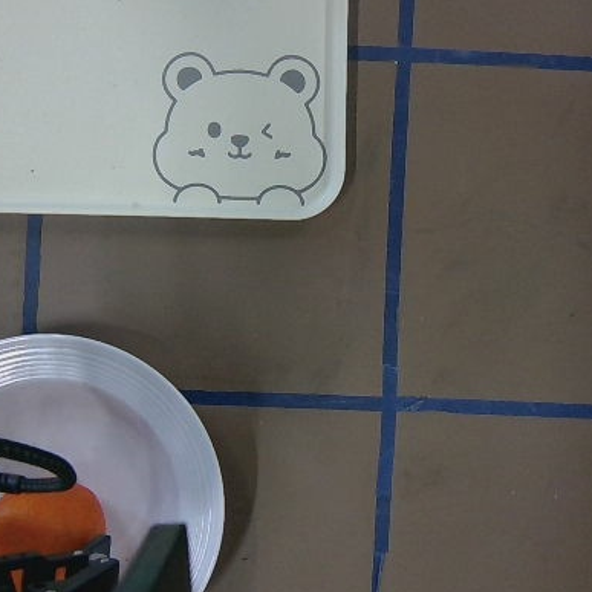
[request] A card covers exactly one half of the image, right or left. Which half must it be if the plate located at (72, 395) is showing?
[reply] right
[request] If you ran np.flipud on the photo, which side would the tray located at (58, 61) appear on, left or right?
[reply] left
